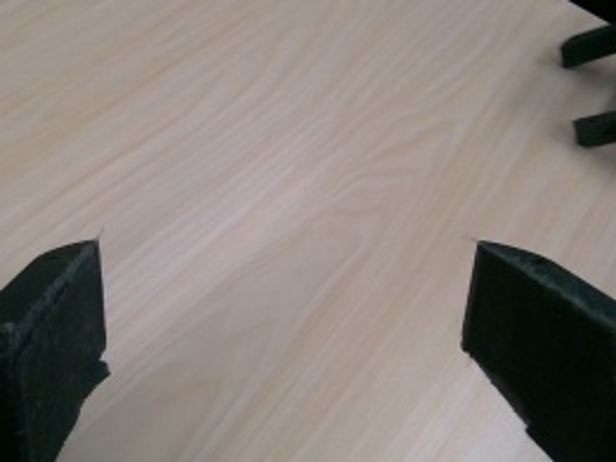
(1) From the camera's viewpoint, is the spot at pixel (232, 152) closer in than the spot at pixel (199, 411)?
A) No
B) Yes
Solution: A
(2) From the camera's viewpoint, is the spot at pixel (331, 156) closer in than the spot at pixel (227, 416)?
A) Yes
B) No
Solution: B
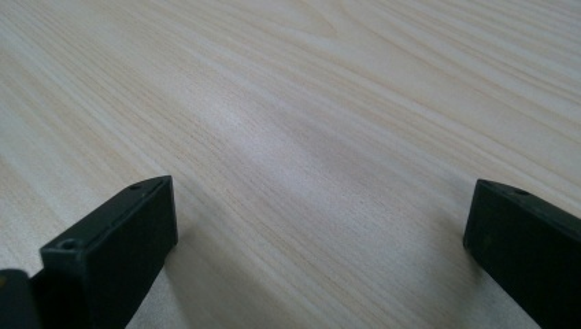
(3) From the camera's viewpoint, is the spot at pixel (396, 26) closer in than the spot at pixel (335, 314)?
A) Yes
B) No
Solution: B
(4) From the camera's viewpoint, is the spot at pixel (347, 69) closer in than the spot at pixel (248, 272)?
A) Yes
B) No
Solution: B
